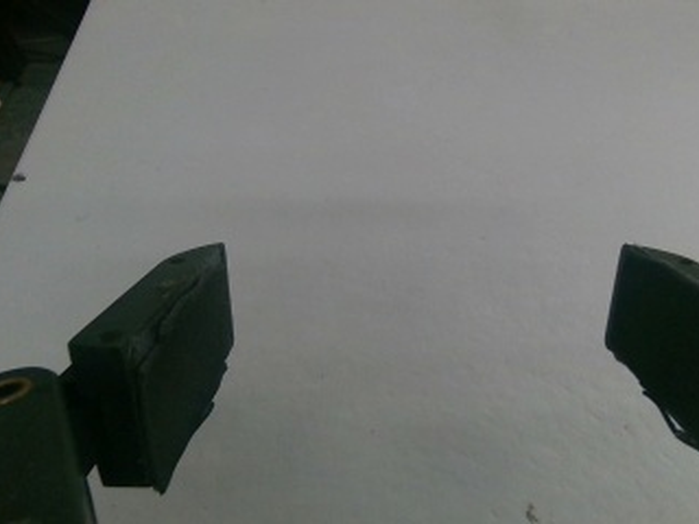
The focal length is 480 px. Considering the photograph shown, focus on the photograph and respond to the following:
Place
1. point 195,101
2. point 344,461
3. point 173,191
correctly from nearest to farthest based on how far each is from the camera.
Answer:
point 344,461
point 173,191
point 195,101

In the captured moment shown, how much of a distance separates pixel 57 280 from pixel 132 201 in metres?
0.035

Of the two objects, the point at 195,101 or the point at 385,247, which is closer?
the point at 385,247

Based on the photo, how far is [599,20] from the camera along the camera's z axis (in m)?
0.263

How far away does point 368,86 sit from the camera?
8.36 inches

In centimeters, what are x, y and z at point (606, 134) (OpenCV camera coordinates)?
(11.3, -5.6, 20.2)

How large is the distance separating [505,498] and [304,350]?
0.212 feet

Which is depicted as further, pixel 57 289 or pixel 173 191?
pixel 173 191

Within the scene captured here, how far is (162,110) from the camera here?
195 millimetres

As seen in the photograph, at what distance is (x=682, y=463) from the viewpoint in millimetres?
121

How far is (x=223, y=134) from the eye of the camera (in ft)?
0.617

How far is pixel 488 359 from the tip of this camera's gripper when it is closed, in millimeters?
45

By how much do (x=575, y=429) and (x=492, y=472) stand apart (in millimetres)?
27

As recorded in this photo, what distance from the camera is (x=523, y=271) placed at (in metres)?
0.156

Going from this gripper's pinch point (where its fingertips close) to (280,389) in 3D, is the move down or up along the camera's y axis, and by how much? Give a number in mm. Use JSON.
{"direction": "down", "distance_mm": 32}

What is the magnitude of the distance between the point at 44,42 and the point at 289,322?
1.441 metres

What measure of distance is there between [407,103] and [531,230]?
0.081 metres

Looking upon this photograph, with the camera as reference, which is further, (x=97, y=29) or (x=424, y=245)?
(x=97, y=29)

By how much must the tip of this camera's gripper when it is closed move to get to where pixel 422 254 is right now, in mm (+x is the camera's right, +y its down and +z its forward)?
(9, -5, 47)

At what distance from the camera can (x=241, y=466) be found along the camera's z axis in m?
0.117

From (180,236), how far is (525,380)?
0.116 meters

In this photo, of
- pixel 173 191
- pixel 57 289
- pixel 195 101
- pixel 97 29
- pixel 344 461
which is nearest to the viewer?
pixel 344 461

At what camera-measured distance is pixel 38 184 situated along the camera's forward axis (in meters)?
0.168

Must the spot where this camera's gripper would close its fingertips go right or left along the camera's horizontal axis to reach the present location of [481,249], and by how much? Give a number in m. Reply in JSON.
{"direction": "right", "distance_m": 0.030}

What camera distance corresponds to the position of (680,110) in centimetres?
21.6

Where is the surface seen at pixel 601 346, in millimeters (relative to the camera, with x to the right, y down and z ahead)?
(77, 26, 140)

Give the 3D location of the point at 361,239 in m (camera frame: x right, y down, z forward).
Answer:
(0.004, -0.008, 0.161)
